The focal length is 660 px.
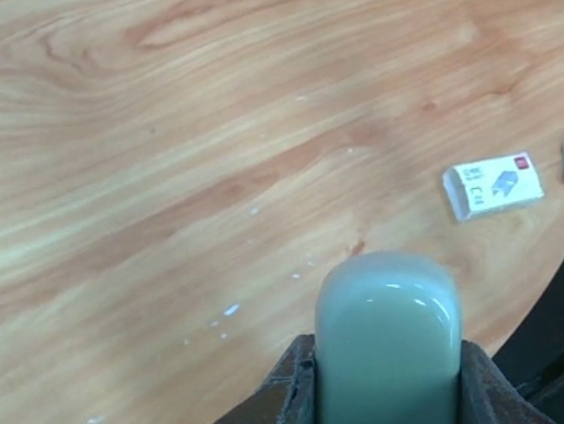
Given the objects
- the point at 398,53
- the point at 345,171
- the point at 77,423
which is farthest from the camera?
the point at 398,53

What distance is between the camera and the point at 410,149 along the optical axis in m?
0.39

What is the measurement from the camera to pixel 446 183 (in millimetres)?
385

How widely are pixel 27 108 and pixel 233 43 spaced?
0.367 feet

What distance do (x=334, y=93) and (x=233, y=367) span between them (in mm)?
168

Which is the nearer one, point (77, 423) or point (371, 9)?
point (77, 423)

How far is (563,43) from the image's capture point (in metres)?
0.45

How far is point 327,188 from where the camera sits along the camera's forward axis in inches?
14.52

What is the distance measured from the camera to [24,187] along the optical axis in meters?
0.33

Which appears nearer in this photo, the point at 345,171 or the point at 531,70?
the point at 345,171

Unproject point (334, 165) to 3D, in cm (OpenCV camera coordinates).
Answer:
(3.1, -2.6, 37.4)

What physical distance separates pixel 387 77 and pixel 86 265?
0.668ft

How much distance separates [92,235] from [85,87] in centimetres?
7.7

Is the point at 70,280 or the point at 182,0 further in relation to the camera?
the point at 182,0

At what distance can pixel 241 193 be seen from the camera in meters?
0.36

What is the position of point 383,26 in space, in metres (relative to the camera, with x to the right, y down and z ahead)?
(0.064, -0.115, 0.414)

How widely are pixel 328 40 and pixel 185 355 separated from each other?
0.20 meters

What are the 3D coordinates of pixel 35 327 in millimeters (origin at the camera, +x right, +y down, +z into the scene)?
(-109, 53, 312)

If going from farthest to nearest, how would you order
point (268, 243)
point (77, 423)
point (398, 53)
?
1. point (398, 53)
2. point (268, 243)
3. point (77, 423)

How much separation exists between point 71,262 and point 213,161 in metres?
0.09

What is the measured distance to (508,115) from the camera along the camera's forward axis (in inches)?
16.42

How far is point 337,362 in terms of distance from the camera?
0.12m

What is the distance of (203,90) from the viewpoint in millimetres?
371
